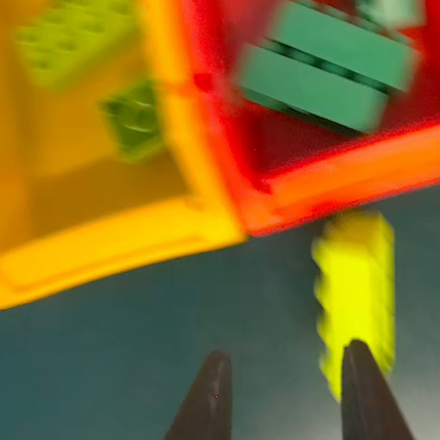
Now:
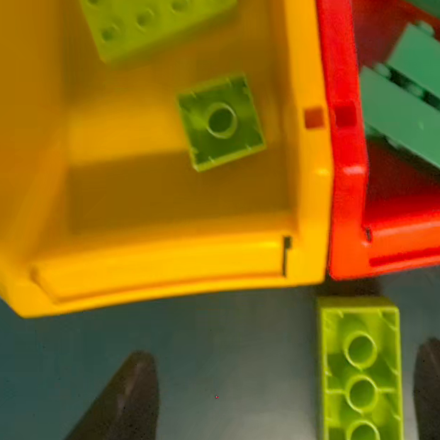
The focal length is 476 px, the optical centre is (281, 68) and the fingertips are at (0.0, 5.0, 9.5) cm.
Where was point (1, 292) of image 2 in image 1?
out of view
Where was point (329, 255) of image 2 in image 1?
[237, 211]
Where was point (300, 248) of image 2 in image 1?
[207, 209]
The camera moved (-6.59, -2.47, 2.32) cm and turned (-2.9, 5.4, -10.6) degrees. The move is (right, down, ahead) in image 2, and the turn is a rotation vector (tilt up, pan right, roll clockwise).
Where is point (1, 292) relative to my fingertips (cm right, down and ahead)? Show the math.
Match in image 1: out of view, so can't triangulate
Depth ≈ 16.7 cm
Right of the camera ≈ -9.8 cm
Down from the camera ≈ 7.3 cm
From the fingertips = (right, down, depth) - fingertips = (-9.8, 7.3, 16.7) - (0.0, 5.0, 9.5) = (-9.8, 2.3, 7.2) cm
Would the fingertips close on that exact spot? no
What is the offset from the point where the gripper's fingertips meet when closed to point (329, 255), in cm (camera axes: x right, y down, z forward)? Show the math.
Match in image 1: (237, 211)
Lens distortion: small
Corrected for the turn = (237, 211) rotated by (2.9, -5.4, 10.6) degrees = (169, 173)
Parallax in x = 169 - 329 = -160 px
Pixels from centre = 169 - 281 = -112 px
Depth = (focal length * move right - pixels from centre * move ahead) / parallax = (476 * (-6.59) - (-112) * 2.32) / (-160) = (-3136.84 - (-259.84)) / (-160) = -2877 / (-160) = 18.0 cm
Right of the camera ≈ 1.8 cm
Down from the camera ≈ 6.6 cm
From the fingertips = (right, down, depth) - fingertips = (1.8, 6.6, 18.0) - (0.0, 5.0, 9.5) = (1.8, 1.6, 8.5) cm
Would the fingertips close on that exact spot? no
